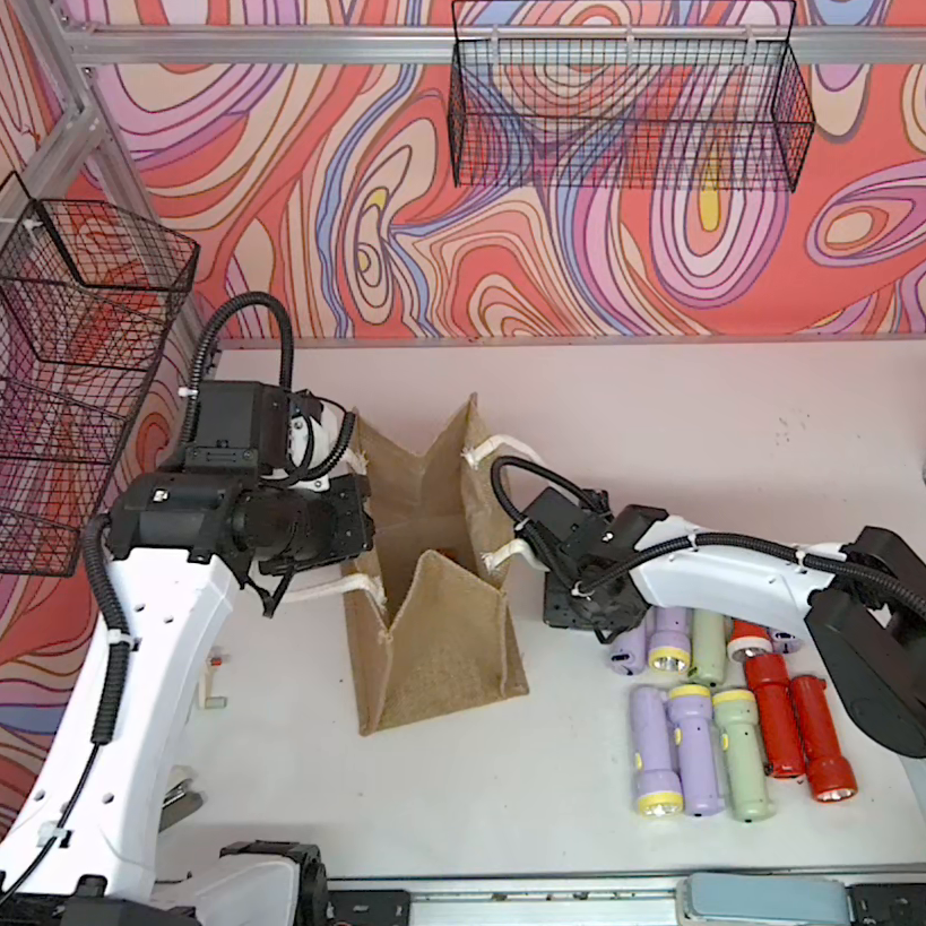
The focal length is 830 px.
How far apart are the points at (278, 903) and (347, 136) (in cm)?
81.2
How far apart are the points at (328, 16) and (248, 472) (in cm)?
59.1
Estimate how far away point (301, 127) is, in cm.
100.4
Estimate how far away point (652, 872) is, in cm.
80.0
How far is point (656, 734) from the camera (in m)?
0.840
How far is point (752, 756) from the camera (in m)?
0.828
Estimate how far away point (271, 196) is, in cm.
107.3
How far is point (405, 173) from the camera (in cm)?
105.5
